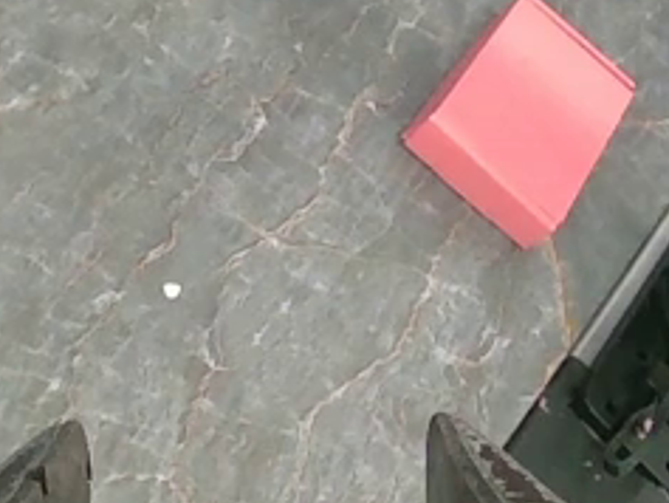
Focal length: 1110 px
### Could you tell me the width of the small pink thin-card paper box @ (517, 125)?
Roughly 8 cm.

